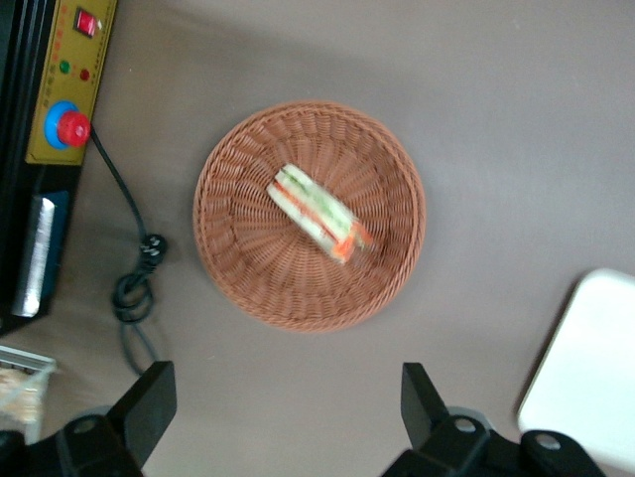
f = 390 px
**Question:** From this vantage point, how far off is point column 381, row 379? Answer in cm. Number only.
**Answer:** 57.9

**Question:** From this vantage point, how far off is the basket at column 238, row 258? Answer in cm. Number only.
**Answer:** 53.2

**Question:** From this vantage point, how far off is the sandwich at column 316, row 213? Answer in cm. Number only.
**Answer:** 43.6

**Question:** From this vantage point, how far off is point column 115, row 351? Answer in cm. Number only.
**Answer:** 58.3

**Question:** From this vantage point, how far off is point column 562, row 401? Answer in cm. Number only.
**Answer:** 57.3

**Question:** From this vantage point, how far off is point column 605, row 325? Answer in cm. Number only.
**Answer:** 55.0

